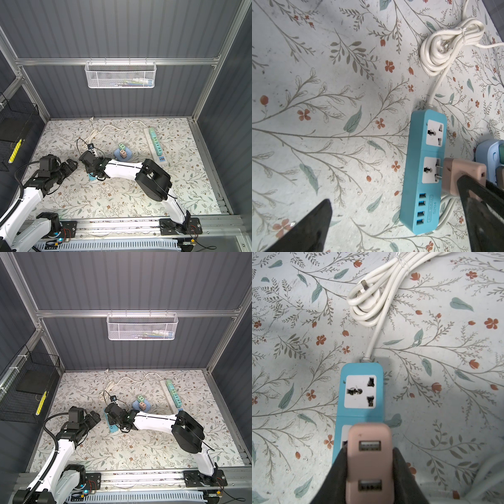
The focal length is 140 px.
Query: In the tool frame, what is the left/right and up/down move toward the floral-printed table covering at 295,98 (cm)?
Result: 10.4 left / 4.7 up
Query: Fingertips to the turquoise oblong plastic power strip at 424,170: how far (cm)? Leave out the unit.
Result: 11.2
Query: How far does the arm still need to advance before the fingertips are even with the floral-printed table covering at 295,98 (cm)? Leave out the unit.
Result: 8.1
